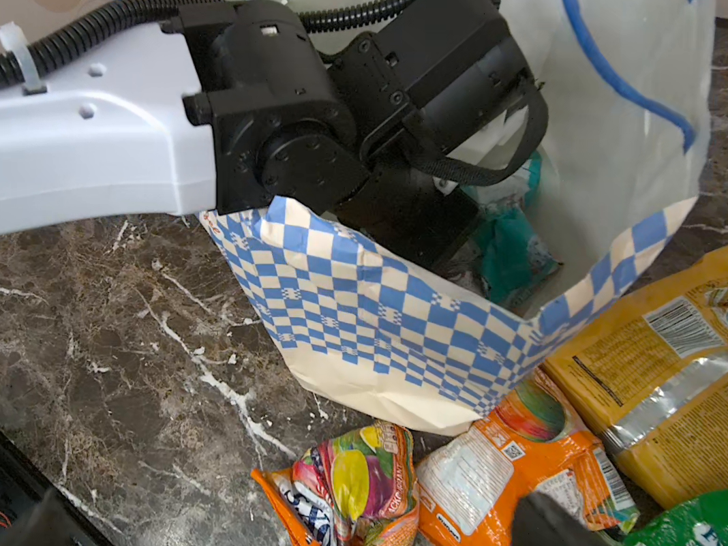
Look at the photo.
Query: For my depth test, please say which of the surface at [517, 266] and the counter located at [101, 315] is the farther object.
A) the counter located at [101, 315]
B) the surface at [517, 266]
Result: A) the counter located at [101, 315]
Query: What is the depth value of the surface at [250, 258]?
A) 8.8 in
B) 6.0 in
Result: A) 8.8 in
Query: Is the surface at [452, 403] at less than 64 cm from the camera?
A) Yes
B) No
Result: A) Yes
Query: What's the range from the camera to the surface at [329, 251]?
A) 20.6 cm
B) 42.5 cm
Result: A) 20.6 cm
